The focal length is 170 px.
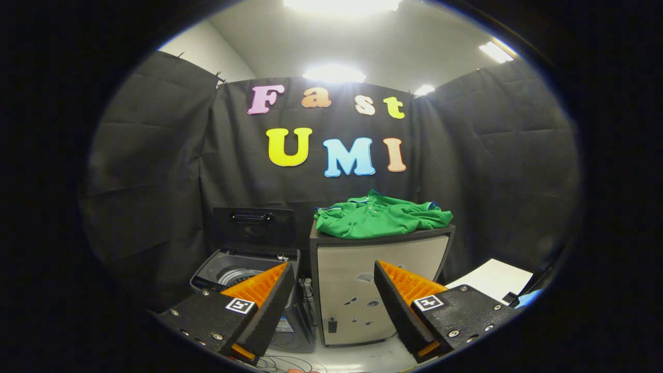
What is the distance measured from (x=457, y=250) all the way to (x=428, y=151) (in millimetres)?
911

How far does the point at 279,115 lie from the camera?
1.08 meters

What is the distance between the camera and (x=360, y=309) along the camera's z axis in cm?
37.4

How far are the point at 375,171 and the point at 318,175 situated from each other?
0.41m

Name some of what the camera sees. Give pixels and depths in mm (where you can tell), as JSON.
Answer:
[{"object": "washing machine lid", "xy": [253, 228], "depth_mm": 611}, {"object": "white board", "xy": [492, 276]}, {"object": "pale cabinet", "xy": [339, 276], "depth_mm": 350}]

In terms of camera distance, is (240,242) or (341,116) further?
(341,116)

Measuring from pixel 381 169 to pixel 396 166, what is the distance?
0.441ft

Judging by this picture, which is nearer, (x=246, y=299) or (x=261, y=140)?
(x=246, y=299)

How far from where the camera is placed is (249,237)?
61.5 centimetres

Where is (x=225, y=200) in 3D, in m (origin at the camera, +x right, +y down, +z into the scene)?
(-0.732, 0.052, 0.966)

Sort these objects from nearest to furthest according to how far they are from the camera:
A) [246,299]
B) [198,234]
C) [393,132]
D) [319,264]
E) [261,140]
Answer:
1. [246,299]
2. [319,264]
3. [198,234]
4. [261,140]
5. [393,132]

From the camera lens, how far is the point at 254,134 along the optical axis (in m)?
1.03

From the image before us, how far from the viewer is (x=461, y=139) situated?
928mm

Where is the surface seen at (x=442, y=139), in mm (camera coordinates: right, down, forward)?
(853, -491, 1090)

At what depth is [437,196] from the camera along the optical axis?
3.624 feet

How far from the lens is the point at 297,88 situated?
1093mm

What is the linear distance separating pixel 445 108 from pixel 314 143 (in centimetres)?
116.1

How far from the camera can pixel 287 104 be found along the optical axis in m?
1.09
